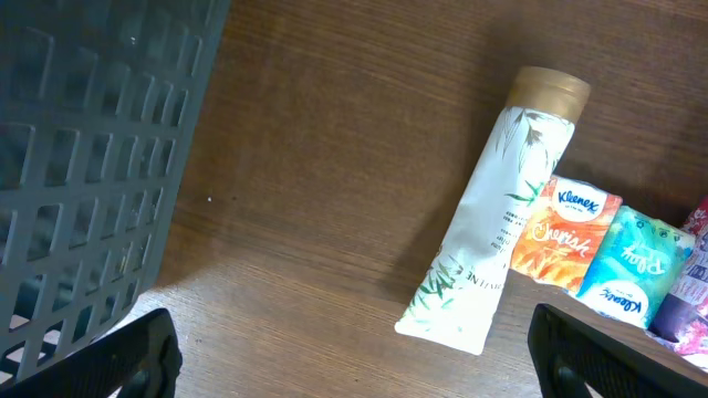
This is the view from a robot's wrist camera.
<question>Horizontal alignment with the grey basket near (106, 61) requires moving which way, left or right?</question>
<answer>left</answer>
<question>Horizontal alignment with the teal pack requires moving which way, left or right?</question>
<answer>right</answer>
<question>Horizontal alignment with the smooth brown-capped tube requires moving which way, left or right?</question>
<answer>right</answer>
<question>What's the end-effector-frame vertical offset between the gripper's line and the grey basket? (Unit: mm) No need to be exact.</question>
<answer>up 57 mm</answer>
<question>What's the forward offset of the grey basket from the fingertips along the tool axis? (Unit: mm) No need to be exact.</question>
<answer>113 mm</answer>
<question>Say whether I should move up or down, in my camera's view, to point at the smooth brown-capped tube.</question>
<answer>up</answer>
